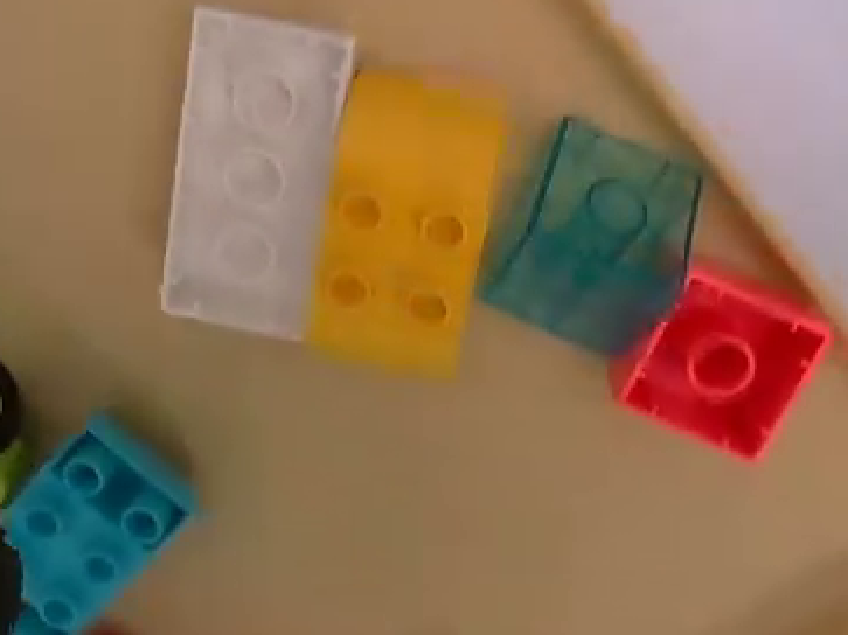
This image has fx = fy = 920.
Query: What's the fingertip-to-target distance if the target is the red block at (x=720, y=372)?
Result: Roughly 10.4 cm.
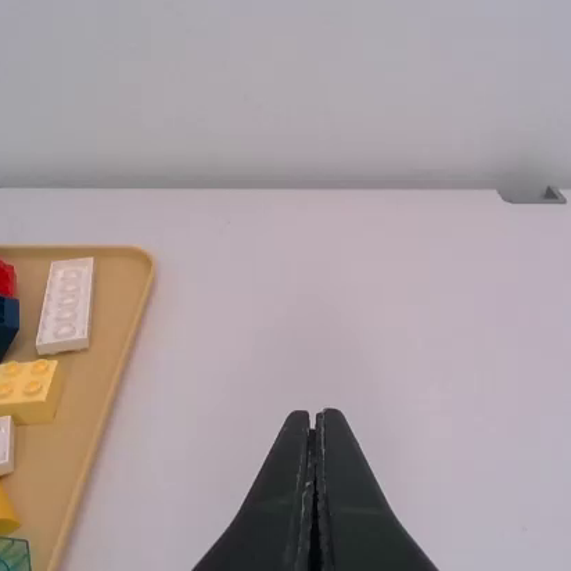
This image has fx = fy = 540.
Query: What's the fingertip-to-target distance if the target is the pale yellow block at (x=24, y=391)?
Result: Roughly 27.0 cm.
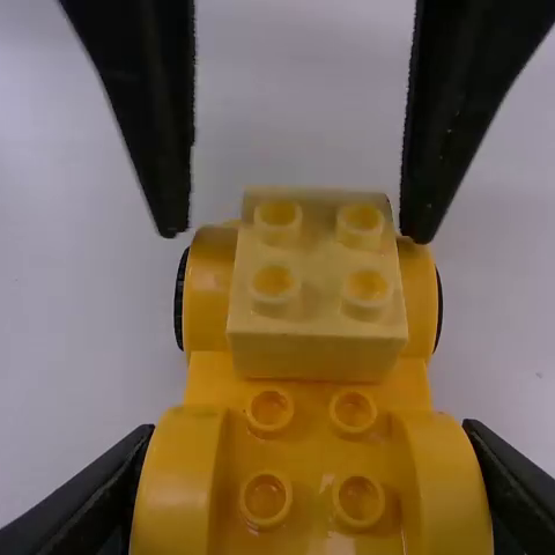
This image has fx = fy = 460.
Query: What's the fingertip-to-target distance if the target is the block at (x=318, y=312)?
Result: Roughly 3.2 cm.
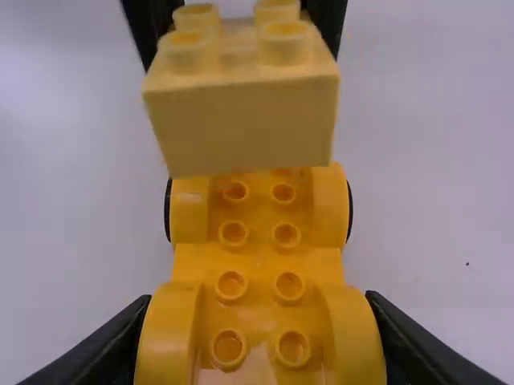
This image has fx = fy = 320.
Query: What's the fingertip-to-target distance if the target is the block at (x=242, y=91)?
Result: Roughly 6.7 cm.
